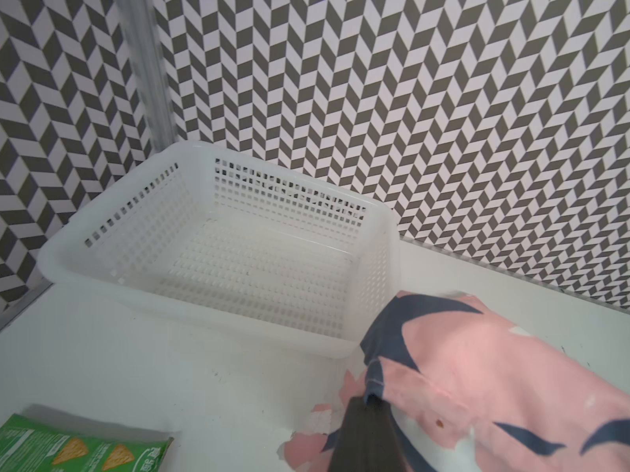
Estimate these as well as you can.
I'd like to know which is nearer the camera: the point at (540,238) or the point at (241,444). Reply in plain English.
It looks like the point at (241,444) is nearer.
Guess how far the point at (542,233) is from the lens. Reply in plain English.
Around 0.505 m.
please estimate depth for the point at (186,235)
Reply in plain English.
It's about 0.439 m away.
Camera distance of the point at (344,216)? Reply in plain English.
Roughly 0.458 m.
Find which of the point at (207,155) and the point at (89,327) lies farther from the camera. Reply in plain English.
The farther one is the point at (207,155).
